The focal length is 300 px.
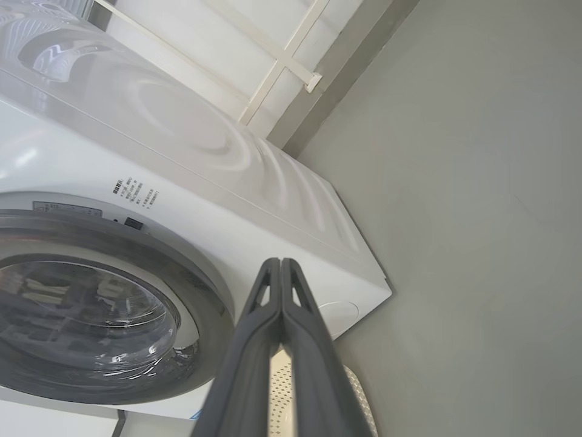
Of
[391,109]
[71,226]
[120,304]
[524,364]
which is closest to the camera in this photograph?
[71,226]

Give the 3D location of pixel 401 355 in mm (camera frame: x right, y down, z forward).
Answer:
(175, 218, 476)

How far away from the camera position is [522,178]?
44.3 cm

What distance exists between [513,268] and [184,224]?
43.3 cm

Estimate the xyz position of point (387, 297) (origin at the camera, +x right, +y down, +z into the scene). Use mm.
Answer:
(166, 135, 516)

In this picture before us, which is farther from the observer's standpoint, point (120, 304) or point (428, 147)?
point (428, 147)

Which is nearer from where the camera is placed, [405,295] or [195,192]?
[195,192]

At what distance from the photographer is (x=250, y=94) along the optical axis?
1.065m

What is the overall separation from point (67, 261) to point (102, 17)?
3.021ft

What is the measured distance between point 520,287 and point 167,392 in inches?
22.81

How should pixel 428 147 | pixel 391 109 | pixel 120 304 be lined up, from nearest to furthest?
pixel 120 304 → pixel 428 147 → pixel 391 109

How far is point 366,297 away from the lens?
0.504 meters

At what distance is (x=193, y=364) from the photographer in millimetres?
474

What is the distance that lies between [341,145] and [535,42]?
1.587ft

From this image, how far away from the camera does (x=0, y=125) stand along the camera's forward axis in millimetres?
264

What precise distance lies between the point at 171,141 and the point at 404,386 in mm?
494

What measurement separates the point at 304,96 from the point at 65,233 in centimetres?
95.4

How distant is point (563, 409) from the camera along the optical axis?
302mm

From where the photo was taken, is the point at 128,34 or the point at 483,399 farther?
the point at 128,34

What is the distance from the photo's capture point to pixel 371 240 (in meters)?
0.637

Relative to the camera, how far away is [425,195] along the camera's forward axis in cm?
57.5

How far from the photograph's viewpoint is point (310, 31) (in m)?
1.016

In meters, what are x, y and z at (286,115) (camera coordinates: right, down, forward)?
(-0.015, -0.390, 1.122)
